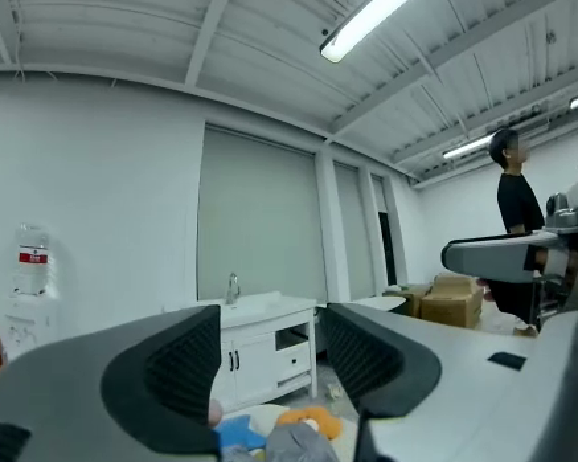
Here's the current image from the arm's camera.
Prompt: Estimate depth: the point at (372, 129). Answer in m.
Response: 2.517 m

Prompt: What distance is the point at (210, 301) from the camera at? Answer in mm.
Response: 1513 mm

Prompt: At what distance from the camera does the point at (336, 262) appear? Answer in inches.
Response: 92.0 in

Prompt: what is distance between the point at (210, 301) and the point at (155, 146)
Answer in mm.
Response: 1357 mm

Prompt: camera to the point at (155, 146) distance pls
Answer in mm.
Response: 1374 mm

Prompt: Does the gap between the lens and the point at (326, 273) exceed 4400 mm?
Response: Nope

